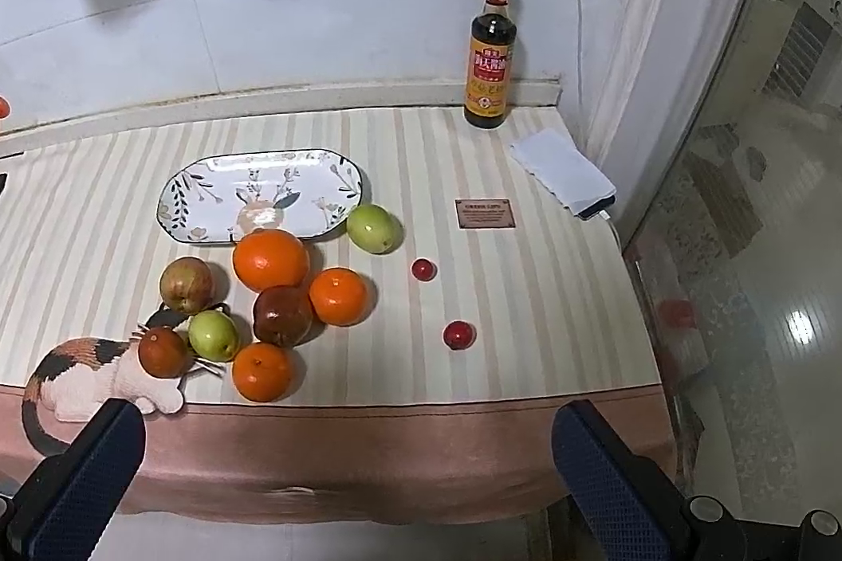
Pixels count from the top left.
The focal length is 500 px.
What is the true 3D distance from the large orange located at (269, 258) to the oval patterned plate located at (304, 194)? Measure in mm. 151 millimetres
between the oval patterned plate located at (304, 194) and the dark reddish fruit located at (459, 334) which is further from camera the oval patterned plate
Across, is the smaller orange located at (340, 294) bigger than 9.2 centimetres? no
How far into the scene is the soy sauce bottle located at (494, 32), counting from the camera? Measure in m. 0.587 metres
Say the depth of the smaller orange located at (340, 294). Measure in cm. 51.7 centimetres
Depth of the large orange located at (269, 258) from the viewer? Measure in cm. 53.2 centimetres
